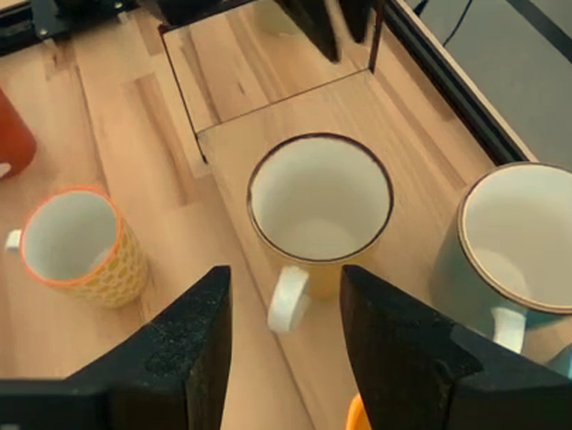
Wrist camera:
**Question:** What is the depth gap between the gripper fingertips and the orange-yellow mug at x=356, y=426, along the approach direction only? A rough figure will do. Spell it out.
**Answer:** four inches

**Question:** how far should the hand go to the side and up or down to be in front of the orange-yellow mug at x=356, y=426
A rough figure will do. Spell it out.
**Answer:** two inches to the right, six inches down

